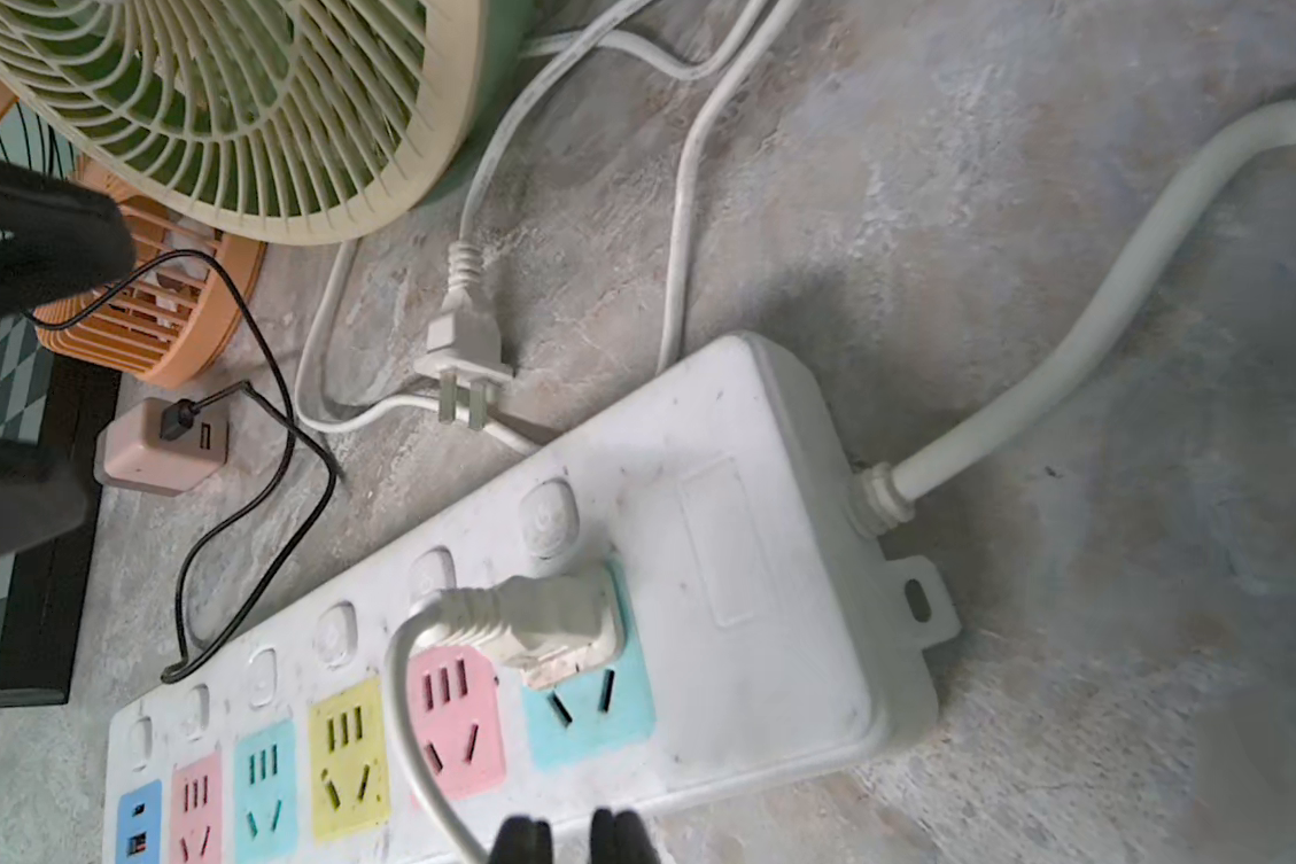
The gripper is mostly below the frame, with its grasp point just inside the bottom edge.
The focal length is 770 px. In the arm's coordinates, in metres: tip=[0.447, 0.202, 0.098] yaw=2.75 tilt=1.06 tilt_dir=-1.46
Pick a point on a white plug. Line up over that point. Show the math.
White plug: at (460, 358)
Spot straight below the gripper: (848, 820)
Offset right in the picture ~ -0.099 m
Offset up in the picture ~ 0.121 m
Picture right, in the arm's axes = (cos(yaw), sin(yaw)) = (cos(2.75), sin(2.75)) = (-0.924, 0.382)
Picture up, in the arm's axes = (-sin(yaw), cos(yaw)) = (-0.382, -0.924)
Move = offset right * picture right + offset up * picture up = -0.099 * (-0.924, 0.382) + 0.121 * (-0.382, -0.924) = (0.045, -0.150) m
Goal = tip + move = (0.447, 0.202) + (0.045, -0.150) = (0.492, 0.052) m
Length of the move = sqrt(0.045**2 + (-0.150)**2) = 0.157 m
Lined up before the move (within 0.02 m)? 0.157 >= 0.02, so no
